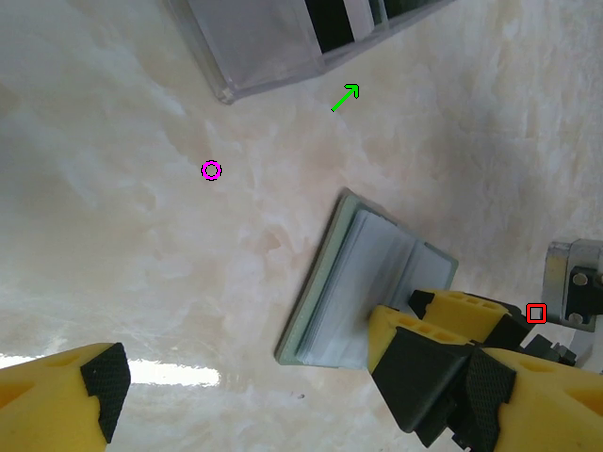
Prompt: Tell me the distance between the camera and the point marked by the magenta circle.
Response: Around 16.1 centimeters

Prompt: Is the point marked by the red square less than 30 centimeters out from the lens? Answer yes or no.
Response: No

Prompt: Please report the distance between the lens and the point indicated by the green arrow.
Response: Around 20.2 centimeters

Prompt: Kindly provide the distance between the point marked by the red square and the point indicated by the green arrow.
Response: Around 45.5 centimeters

